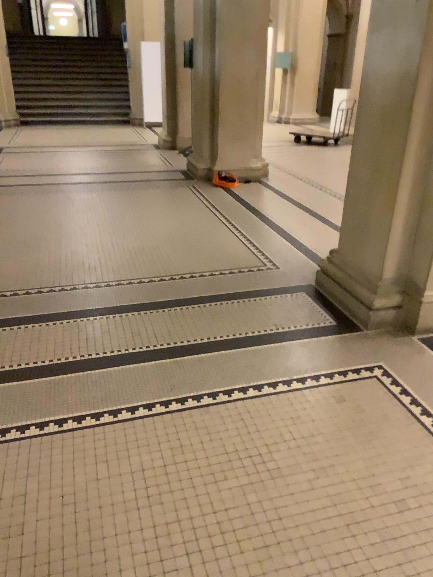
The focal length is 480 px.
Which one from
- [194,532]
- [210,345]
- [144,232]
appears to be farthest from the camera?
[144,232]

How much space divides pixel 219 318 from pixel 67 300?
1.07m

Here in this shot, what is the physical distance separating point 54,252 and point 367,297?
2603 mm

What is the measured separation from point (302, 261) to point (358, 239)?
872 millimetres

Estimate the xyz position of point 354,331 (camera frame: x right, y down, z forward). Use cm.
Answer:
(85, 30, 293)

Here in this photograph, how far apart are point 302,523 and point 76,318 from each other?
1910 mm

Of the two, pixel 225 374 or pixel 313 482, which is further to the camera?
pixel 225 374

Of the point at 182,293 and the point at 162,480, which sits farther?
the point at 182,293

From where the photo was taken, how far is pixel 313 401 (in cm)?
232

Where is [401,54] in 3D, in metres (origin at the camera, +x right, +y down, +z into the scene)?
(0.97, -1.20, 2.50)

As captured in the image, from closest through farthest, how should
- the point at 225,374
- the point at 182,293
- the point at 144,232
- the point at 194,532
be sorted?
1. the point at 194,532
2. the point at 225,374
3. the point at 182,293
4. the point at 144,232

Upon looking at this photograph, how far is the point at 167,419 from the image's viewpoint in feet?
7.19

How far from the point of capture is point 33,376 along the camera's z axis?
8.07 feet

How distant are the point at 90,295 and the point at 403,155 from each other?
219 centimetres

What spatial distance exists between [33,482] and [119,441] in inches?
14.5

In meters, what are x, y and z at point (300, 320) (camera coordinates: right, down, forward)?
(0.54, 0.24, 3.04)

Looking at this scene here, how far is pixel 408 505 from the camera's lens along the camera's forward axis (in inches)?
70.1

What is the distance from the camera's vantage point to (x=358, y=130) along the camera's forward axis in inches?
118

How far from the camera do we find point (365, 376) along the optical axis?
8.22 ft

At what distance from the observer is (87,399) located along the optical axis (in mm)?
2314

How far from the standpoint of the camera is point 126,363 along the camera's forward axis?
259 cm

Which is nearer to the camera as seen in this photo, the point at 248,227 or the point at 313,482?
the point at 313,482

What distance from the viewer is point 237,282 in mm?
3561
